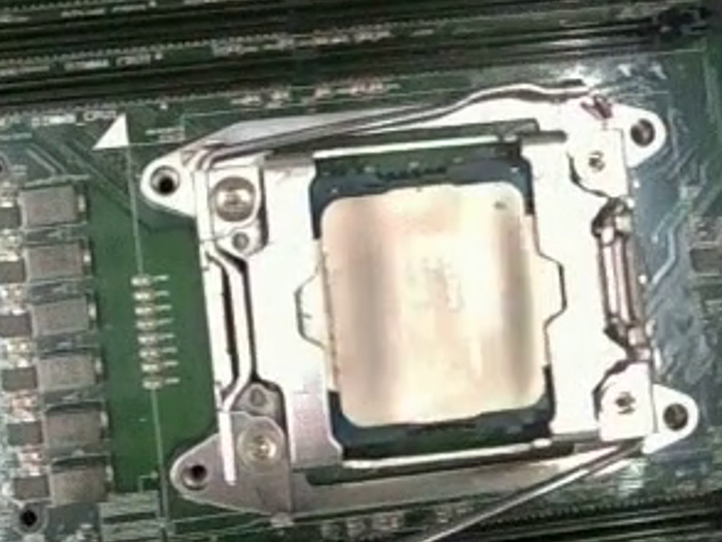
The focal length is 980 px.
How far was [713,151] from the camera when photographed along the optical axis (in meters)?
0.20

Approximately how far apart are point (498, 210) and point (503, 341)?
0.03 meters

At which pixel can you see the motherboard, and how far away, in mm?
(43, 346), 180 mm

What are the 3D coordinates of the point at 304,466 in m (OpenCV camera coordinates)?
(-0.011, 0.037, 0.186)

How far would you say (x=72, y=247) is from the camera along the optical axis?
17.7cm

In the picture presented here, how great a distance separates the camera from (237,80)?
7.32 inches

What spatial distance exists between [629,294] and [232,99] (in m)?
0.09

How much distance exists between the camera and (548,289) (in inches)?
7.57

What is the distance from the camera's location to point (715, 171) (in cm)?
20.4

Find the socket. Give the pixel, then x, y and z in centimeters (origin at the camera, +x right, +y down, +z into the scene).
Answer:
[422, 316], at (1.1, 0.8, 18.6)

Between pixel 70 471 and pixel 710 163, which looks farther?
pixel 710 163

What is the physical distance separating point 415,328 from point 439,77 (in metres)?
0.05

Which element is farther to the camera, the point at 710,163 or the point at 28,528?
the point at 710,163

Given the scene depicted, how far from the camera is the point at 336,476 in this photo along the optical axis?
190 millimetres

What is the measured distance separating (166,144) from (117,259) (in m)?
0.02

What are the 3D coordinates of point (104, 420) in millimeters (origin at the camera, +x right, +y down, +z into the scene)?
(-49, 28, 183)

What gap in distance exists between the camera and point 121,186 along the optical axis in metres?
0.18

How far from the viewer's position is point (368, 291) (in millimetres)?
185
